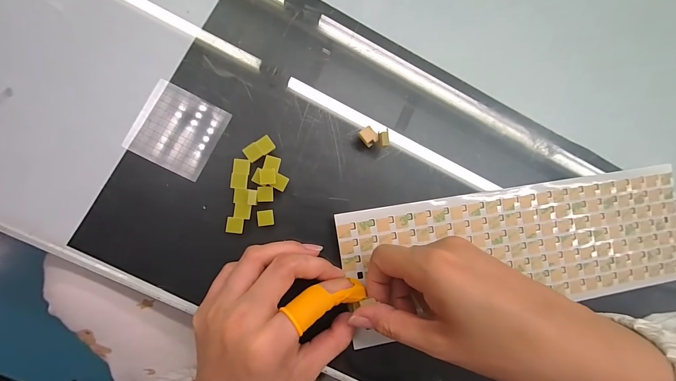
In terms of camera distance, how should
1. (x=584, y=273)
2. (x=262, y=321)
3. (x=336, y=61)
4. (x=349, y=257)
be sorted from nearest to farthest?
(x=262, y=321)
(x=349, y=257)
(x=584, y=273)
(x=336, y=61)

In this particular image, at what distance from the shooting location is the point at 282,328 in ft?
0.548

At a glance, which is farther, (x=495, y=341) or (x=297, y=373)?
(x=297, y=373)

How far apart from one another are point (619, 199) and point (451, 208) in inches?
5.73

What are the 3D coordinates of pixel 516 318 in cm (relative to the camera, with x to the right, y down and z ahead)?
(8.5, 6.1, 14.6)

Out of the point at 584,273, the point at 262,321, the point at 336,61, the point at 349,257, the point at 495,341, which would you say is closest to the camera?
the point at 495,341

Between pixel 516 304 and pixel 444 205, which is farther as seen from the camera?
pixel 444 205

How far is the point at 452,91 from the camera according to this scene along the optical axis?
3.110 feet

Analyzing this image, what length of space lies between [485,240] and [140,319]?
10.67 inches

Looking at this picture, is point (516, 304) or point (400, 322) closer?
point (516, 304)

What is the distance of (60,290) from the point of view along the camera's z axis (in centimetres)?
22.7

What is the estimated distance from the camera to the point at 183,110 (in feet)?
7.239

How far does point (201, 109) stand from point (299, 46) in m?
1.573

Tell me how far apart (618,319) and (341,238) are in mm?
176

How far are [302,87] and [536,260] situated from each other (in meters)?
0.769

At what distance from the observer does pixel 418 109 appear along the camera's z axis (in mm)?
1019

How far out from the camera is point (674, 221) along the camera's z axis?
0.253 m

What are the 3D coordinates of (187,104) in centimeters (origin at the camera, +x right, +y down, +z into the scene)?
(-108.6, -62.4, 221.8)

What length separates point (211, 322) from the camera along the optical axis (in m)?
0.177

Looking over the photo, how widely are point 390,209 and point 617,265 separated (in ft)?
0.631

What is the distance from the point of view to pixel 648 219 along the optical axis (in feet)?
0.831

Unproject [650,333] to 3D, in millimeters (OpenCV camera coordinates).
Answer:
(172, 79, 168)

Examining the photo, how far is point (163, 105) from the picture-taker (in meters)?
2.153
